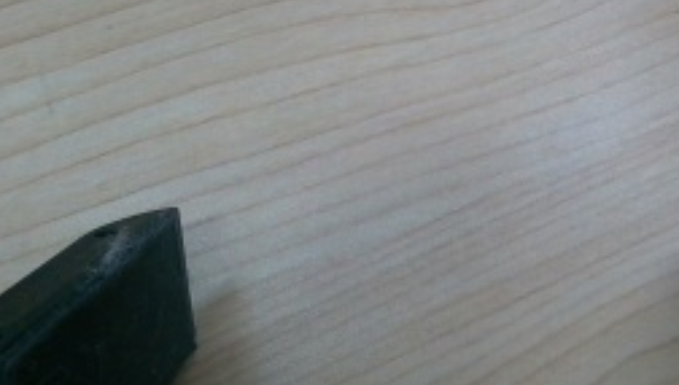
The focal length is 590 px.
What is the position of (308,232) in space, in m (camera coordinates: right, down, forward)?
(-0.005, 0.007, 0.107)

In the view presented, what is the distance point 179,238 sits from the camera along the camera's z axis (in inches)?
3.48

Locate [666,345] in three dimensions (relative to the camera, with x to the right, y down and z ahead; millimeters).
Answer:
(54, 25, 90)

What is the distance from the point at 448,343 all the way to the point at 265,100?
6.0cm

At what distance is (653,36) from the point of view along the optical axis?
0.12 m

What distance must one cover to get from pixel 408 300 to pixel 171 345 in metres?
0.04

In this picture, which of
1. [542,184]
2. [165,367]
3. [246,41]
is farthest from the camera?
[246,41]

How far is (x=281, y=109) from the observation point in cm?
12.0

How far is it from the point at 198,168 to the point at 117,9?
4.6cm

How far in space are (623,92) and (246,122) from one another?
0.08 metres

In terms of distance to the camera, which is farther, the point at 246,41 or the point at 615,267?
the point at 246,41

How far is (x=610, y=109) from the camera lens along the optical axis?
0.11m

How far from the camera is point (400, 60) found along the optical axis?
0.12 metres

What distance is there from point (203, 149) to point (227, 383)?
4.5 cm

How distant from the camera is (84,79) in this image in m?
0.13

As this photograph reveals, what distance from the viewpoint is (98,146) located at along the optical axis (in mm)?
121

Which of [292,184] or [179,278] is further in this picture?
[292,184]

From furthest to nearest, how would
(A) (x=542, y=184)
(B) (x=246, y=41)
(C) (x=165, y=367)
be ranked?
(B) (x=246, y=41)
(A) (x=542, y=184)
(C) (x=165, y=367)

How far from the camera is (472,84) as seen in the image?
118 millimetres

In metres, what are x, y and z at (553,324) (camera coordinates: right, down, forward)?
(0.036, 0.022, 0.094)

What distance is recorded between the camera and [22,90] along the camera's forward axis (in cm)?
12.9

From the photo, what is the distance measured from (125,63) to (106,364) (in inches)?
3.00

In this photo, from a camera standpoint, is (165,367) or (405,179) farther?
(405,179)
